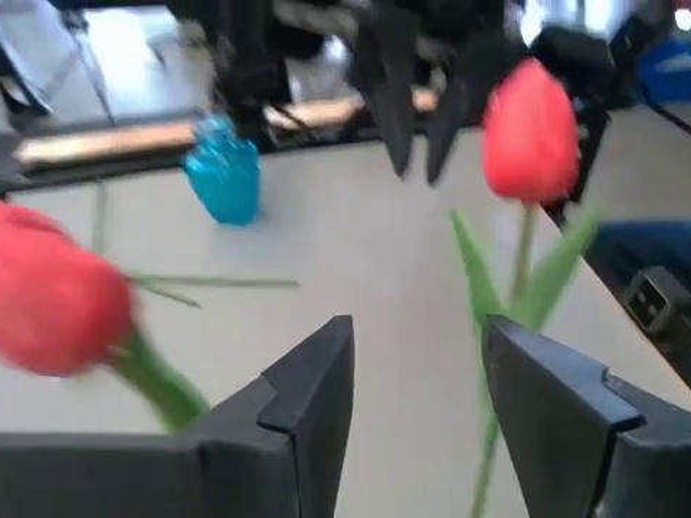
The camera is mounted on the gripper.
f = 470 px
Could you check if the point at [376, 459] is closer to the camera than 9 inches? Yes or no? no
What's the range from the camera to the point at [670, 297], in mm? That's 405 millimeters.
